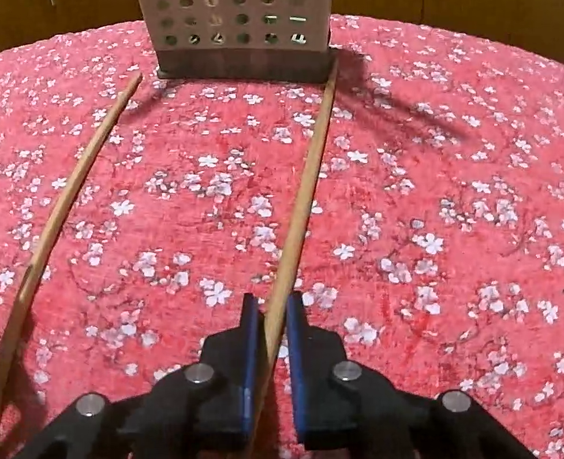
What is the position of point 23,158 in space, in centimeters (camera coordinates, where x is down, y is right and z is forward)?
(-4.9, -18.1, 19.8)

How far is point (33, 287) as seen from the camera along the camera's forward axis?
139 mm

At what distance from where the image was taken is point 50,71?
279 mm

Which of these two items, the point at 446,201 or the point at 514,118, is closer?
the point at 446,201

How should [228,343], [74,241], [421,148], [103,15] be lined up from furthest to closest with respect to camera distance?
[103,15], [421,148], [74,241], [228,343]

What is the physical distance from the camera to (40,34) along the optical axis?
120.6 cm

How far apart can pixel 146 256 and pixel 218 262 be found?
0.109 ft

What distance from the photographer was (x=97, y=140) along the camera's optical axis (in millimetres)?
194

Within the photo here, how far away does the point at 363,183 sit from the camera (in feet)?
0.561

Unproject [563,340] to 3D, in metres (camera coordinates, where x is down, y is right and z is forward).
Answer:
(0.050, 0.125, 0.115)

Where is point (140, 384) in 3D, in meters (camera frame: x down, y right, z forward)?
(0.058, -0.052, 0.115)

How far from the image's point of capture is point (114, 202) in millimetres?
169

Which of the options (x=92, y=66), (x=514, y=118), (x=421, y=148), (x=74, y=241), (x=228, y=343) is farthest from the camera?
(x=92, y=66)

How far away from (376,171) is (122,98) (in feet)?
0.590

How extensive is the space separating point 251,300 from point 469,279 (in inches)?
3.65

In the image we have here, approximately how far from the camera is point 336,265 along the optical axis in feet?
0.472

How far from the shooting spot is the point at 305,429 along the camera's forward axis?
0.067m

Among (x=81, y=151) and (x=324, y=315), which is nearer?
(x=324, y=315)

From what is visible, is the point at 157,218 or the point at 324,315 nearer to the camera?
the point at 324,315

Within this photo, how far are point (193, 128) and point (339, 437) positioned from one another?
0.182m

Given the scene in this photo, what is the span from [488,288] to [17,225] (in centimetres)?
24.3

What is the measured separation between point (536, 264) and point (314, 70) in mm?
182

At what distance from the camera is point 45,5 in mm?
1085
